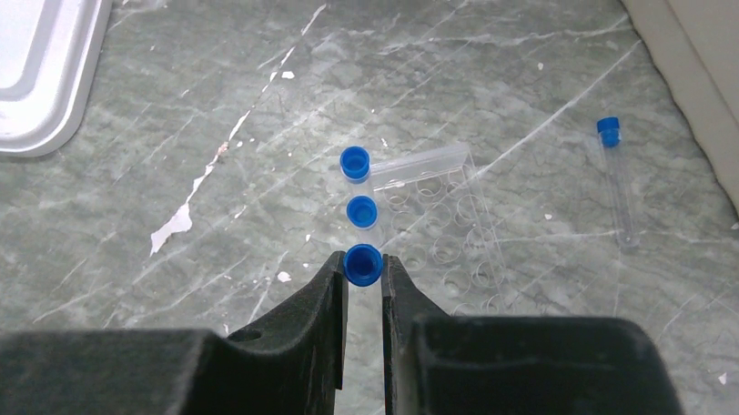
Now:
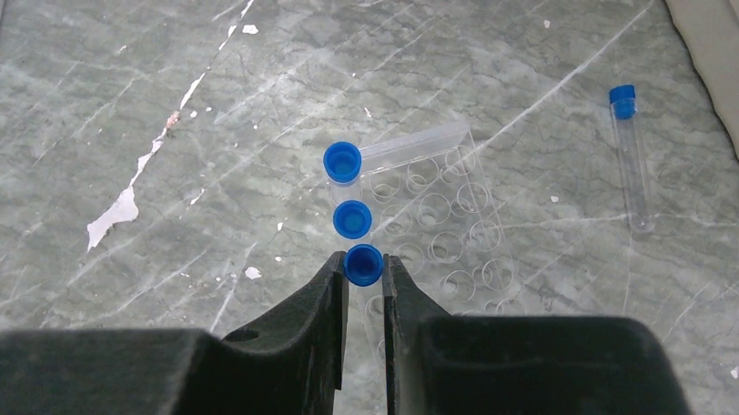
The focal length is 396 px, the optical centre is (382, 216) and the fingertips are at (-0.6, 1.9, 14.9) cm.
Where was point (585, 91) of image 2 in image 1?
[575, 123]
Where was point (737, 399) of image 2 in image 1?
[726, 404]
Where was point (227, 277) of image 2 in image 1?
[263, 279]
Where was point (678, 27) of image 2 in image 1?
[658, 67]
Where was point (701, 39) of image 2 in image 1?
[677, 78]
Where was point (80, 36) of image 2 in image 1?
[154, 83]
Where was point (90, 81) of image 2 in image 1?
[159, 118]
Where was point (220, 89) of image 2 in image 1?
[262, 123]
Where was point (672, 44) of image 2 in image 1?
[654, 81]
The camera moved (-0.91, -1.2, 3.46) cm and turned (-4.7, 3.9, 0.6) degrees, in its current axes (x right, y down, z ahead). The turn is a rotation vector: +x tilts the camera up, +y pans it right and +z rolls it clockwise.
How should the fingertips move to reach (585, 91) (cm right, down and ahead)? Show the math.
Same point in image 1: (575, 123)
Lens distortion: small
With the camera's turn undone = (575, 123) rotated by (4.7, -3.9, -0.6) degrees = (545, 89)
Parallax in x = 545 − 585 = -40 px
Pixels from centre = 545 − 382 = 163 px
Depth = (focal length × move right − pixels from centre × move ahead) ÷ parallax = (396 × (-0.91) − 163 × 3.46) ÷ (-40) = (-360.36 − 563.98) ÷ (-40) = -924.34 ÷ (-40) = 23.1 cm
Right of the camera = (x − centre x) × depth ÷ focal length = (585 − 382) × 23.1 ÷ 396 = 11.8 cm
Down from the camera = (y − centre y) × depth ÷ focal length = (91 − 216) × 23.1 ÷ 396 = -7.3 cm
From the fingertips = (right, down, depth) − fingertips = (11.8, -7.3, 23.1) − (-0.6, 1.9, 14.9) = (12.4, -9.2, 8.2) cm
Between the fingers? no
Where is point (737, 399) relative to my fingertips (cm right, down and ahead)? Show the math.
Same point in image 1: (726, 404)
Lens distortion: small
With the camera's turn undone = (726, 404) rotated by (4.7, -3.9, -0.6) degrees = (673, 354)
Parallax in x = 673 − 737 = -64 px
Pixels from centre = 673 − 382 = 291 px
Depth = (focal length × move right − pixels from centre × move ahead) ÷ parallax = (396 × (-0.91) − 291 × 3.46) ÷ (-64) = (-360.36 − 1006.86) ÷ (-64) = -1367.22 ÷ (-64) = 21.4 cm
Right of the camera ≈ 19.4 cm
Down from the camera ≈ 10.0 cm
From the fingertips = (right, down, depth) − fingertips = (19.4, 10.0, 21.4) − (-0.6, 1.9, 14.9) = (20.0, 8.1, 6.5) cm
Between the fingers? no
